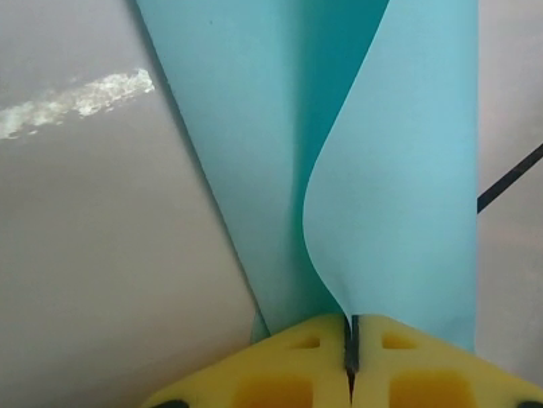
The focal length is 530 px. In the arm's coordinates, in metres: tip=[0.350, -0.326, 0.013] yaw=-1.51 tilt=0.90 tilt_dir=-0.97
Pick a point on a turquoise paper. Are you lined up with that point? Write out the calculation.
Turquoise paper: at (312, 30)
Spot straight below the gripper: (330, 333)
Error right in the image ~ -0.009 m
Error up in the image ~ 0.054 m
Image right, in the arm's axes = (cos(yaw), sin(yaw)) = (cos(-1.51), sin(-1.51)) = (0.061, -0.998)
Image up, in the arm's axes = (-sin(yaw), cos(yaw)) = (0.998, 0.061)
Move = error right * image right + error up * image up = -0.009 * (0.061, -0.998) + 0.054 * (0.998, 0.061) = (0.053, 0.012) m
New position = tip + move = (0.350, -0.326) + (0.053, 0.012) = (0.403, -0.314) m
Distance to move = sqrt(0.053**2 + 0.012**2) = 0.054 m
Lined up (within 0.02 m)? 0.054 >= 0.02, so no
